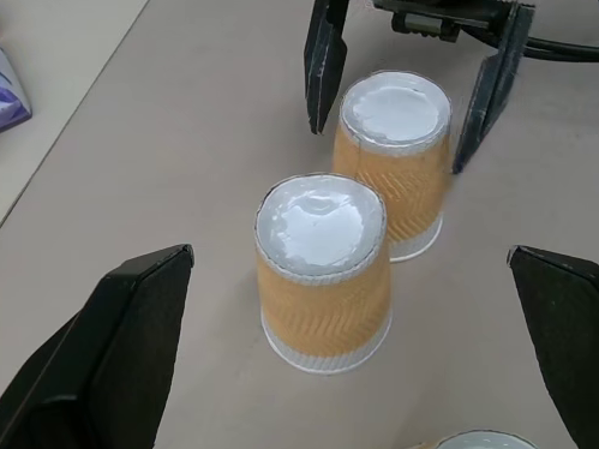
depth from camera for the spot at column 13, row 196
Use millimeters. A rough figure will do.
roughly 323 millimeters

Say which is more distant from the camera: the spot at column 22, row 287 or the spot at column 365, row 144.
the spot at column 22, row 287

depth from camera for the spot at column 550, row 244
Use millimeters. A rough figure will do.
roughly 270 millimeters

How long would a straight line from the spot at column 41, row 197 to the spot at column 13, row 196 be? Use millimeters. A rough figure will do.
roughly 21 millimeters

If I'm looking through this camera, how far away is the spot at column 456, row 408? Use millimeters. A rough figure will do.
roughly 222 millimeters

